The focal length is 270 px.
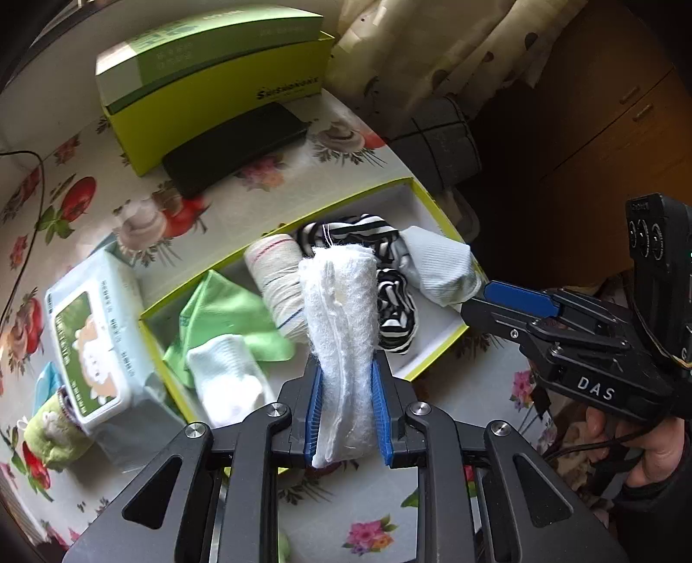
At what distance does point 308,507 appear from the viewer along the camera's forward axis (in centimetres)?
17.8

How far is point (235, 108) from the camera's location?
0.24m

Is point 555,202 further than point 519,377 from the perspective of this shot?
Yes

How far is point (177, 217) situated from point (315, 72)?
0.26m

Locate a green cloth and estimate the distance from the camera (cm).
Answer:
[225,312], 18.3 cm

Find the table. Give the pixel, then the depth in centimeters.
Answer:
[277, 173], 25.4 centimeters

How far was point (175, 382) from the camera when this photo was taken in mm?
163

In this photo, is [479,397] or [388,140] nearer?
[479,397]

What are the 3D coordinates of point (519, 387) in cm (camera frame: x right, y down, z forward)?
(21.7, 12.0, 26.0)

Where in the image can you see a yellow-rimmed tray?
(433, 209)

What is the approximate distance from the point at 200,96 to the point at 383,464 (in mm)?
404

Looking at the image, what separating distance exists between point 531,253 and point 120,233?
43.56 inches

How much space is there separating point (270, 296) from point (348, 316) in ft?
0.29

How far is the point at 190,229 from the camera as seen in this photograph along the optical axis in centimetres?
21.7

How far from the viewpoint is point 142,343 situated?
14.4 centimetres

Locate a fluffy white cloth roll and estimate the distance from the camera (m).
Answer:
[341,328], 0.106 m

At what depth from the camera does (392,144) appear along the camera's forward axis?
501 millimetres

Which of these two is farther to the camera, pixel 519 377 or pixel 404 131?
pixel 404 131

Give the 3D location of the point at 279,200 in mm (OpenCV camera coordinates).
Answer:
(-64, -89, 246)

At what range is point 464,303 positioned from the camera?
153 mm

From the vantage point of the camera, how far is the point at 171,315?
0.573 feet

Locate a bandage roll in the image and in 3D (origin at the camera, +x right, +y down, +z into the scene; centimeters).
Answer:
(277, 277), at (-4.6, -0.9, 17.9)
